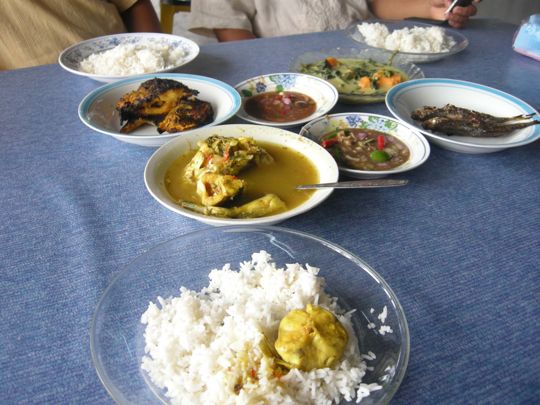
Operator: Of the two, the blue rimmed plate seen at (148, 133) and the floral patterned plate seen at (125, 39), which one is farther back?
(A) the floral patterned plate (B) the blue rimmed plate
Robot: A
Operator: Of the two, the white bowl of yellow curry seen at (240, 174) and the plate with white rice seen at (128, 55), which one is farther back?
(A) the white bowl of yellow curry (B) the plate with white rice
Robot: B
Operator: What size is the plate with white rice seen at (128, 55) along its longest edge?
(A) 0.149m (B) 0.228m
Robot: B
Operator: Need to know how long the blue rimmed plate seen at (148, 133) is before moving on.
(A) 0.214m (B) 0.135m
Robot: A
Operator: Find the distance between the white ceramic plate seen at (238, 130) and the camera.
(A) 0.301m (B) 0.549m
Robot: B
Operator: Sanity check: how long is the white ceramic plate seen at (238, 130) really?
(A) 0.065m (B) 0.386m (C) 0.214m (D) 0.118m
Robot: C
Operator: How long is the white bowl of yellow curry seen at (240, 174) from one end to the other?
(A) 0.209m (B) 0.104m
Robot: A
